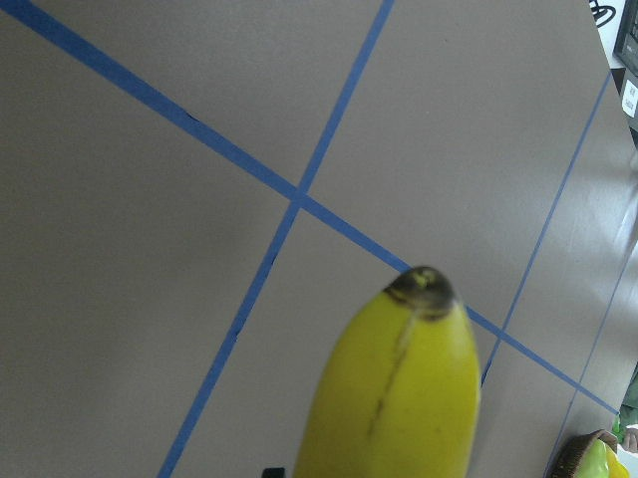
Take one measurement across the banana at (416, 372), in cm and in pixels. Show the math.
Physical size ≈ 5.4 cm
Endpoints: (323, 372), (478, 372)
Size in the image = 478 - 323 = 155 px
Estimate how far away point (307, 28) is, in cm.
29.9
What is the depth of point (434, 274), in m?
0.174
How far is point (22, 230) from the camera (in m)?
0.220
